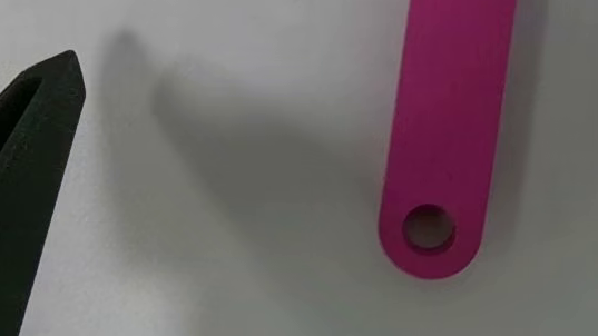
distance from pixel (95, 73) to pixel (580, 40) in cm?
About 9.0 centimeters
Depth estimate for pixel (560, 264), please. Measure in cm.
About 12.9 centimeters
What's the camera's distance to pixel (223, 137) in cm?
About 13.7 centimeters
How far from the camera would you say pixel (580, 40) is in cm?
About 12.5 centimeters
From this vantage point, how far off is pixel (239, 96) in cm?
About 13.6 centimeters
